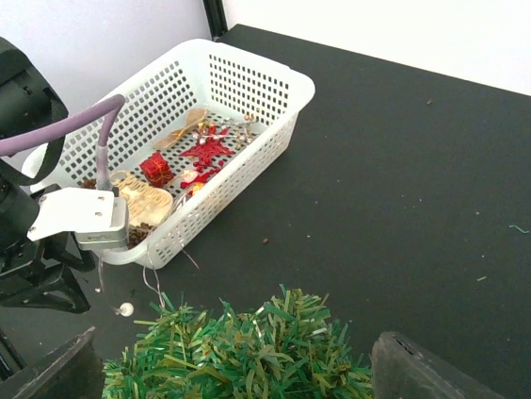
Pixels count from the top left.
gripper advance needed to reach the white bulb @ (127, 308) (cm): 29.9
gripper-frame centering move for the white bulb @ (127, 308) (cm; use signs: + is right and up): [-13.4, -22.7]
